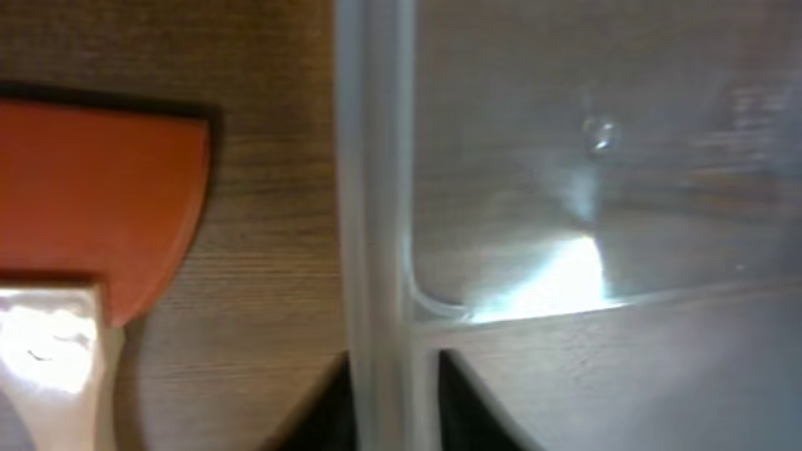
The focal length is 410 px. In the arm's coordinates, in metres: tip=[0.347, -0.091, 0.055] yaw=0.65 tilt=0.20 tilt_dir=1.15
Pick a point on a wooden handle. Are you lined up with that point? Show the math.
Wooden handle: pixel (59, 346)
Spot straight below the gripper: (370, 255)
Gap right in the image: about -0.103 m
Gap up in the image: about -0.018 m
Image right, in the arm's axes = (cos(yaw), sin(yaw)) = (cos(0.65), sin(0.65)) = (0.796, 0.605)
Image up, in the arm's axes = (-sin(yaw), cos(yaw)) = (-0.605, 0.796)
Move = gap right * image right + gap up * image up = -0.103 * (0.796, 0.605) + (-0.018) * (-0.605, 0.796) = (-0.071, -0.077) m
Goal = tip + move = (0.347, -0.091) + (-0.071, -0.077) = (0.276, -0.168) m
Distance to move = sqrt((-0.071)^2 + (-0.077)^2) = 0.105 m
Lined up (within 0.02 m)? 0.105 >= 0.02, so no
